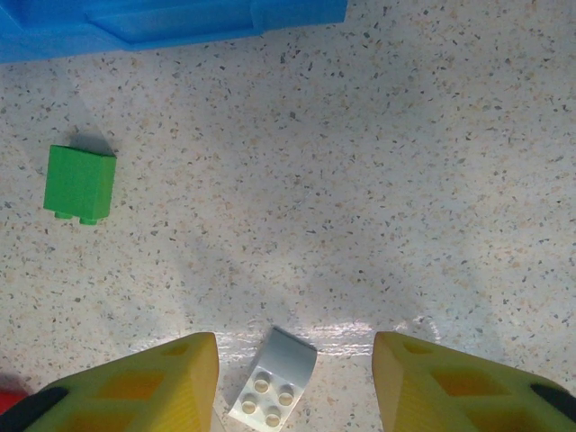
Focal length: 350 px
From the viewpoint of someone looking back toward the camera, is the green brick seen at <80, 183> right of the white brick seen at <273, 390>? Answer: yes
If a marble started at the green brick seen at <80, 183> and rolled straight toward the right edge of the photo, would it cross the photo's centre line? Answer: yes
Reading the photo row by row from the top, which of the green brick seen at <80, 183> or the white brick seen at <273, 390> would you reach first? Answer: the green brick
